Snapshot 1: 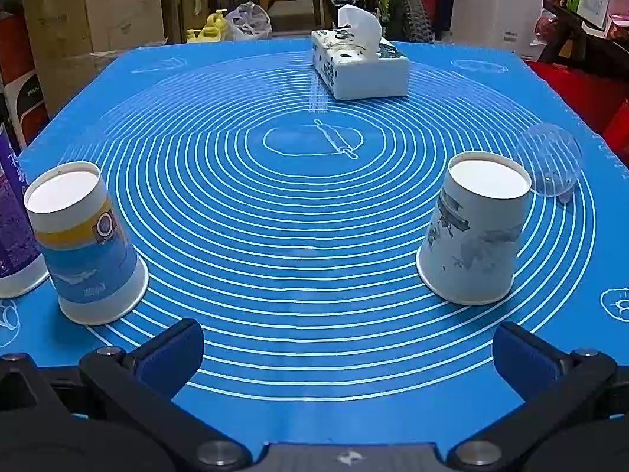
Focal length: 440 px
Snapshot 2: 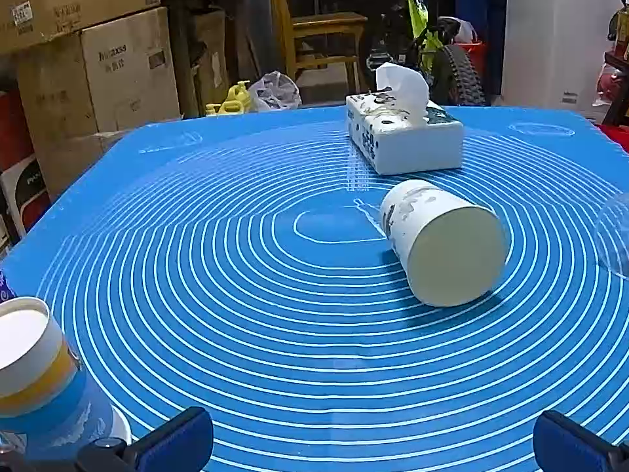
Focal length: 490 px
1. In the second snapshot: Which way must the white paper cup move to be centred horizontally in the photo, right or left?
Left
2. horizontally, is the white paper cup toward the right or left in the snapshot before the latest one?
Right
